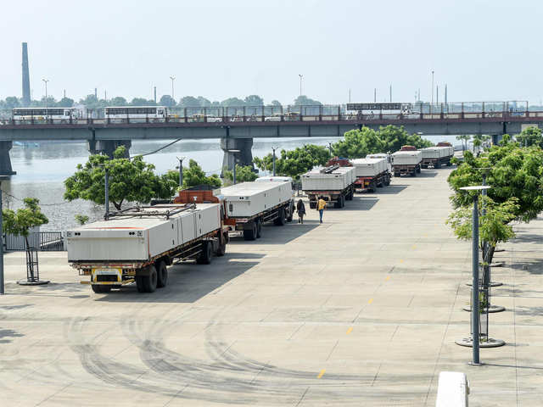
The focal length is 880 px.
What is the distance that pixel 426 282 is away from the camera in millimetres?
34688

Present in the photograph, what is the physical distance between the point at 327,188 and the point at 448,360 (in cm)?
4349

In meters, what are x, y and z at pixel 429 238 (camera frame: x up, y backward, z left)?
(-1.93, -48.25, -8.67)

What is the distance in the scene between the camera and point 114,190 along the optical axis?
172 ft

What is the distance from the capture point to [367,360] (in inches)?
909

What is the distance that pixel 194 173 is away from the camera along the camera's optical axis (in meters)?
68.3

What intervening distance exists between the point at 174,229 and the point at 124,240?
140 inches

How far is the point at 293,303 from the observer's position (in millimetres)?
30875

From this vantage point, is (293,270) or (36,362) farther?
(293,270)

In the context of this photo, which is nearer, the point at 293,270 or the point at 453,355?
the point at 453,355

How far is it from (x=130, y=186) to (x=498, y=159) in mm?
23100

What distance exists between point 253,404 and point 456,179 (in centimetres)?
2132

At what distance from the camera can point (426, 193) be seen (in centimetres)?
7912

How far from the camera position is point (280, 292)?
33.3m

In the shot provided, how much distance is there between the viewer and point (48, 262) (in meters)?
42.6

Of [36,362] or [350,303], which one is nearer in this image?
[36,362]

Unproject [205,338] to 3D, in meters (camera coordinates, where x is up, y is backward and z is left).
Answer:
(-3.98, -25.91, 1.94)

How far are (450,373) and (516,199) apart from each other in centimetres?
2257

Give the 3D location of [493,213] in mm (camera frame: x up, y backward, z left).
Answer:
(-341, -30781, -7759)

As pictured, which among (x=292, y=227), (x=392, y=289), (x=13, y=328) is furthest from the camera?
(x=292, y=227)

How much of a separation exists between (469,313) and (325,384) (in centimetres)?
939

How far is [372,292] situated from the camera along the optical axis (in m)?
32.8

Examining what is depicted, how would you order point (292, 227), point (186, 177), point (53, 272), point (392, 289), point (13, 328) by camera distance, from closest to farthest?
point (13, 328) → point (392, 289) → point (53, 272) → point (292, 227) → point (186, 177)
